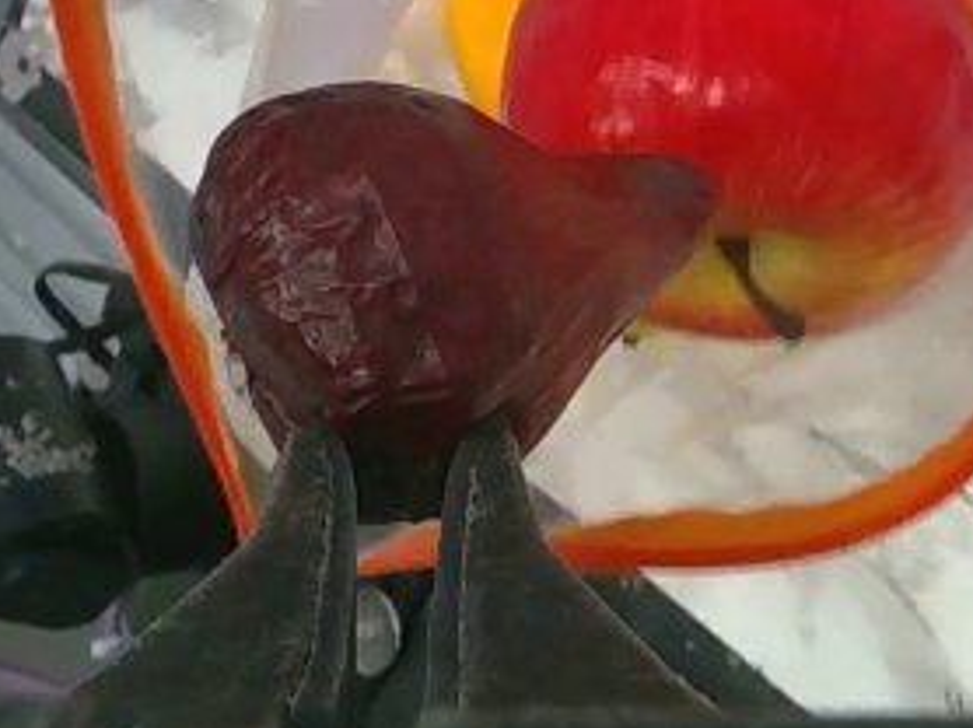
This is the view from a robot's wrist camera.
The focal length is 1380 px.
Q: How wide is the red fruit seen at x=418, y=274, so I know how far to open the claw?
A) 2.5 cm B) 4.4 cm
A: B
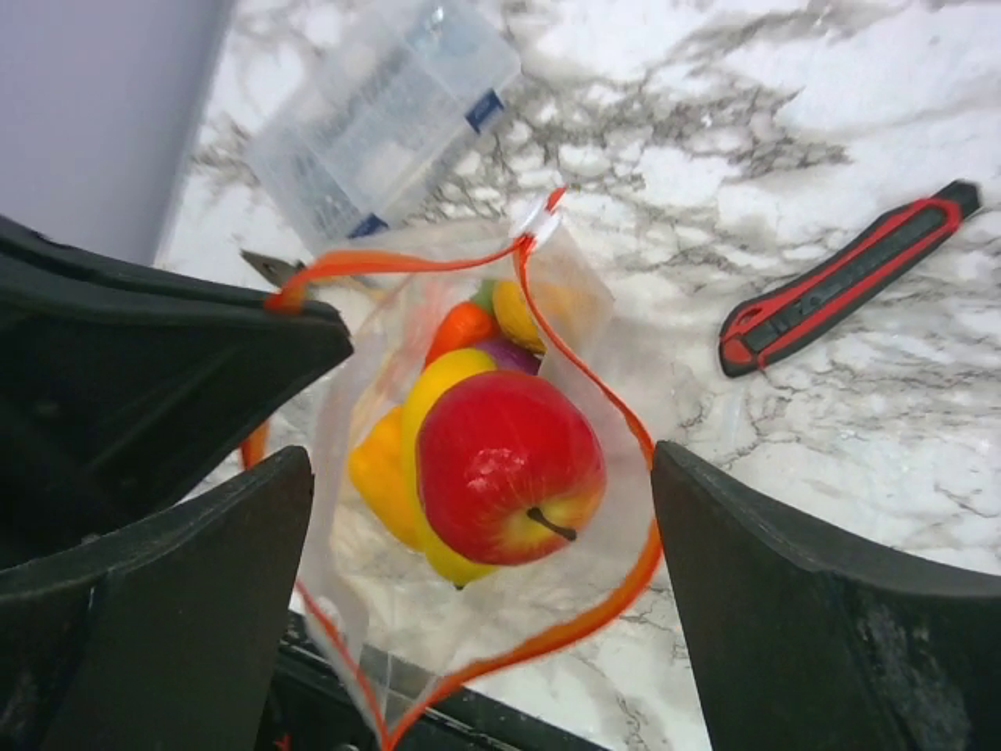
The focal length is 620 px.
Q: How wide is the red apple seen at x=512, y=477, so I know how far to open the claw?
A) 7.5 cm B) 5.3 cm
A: A
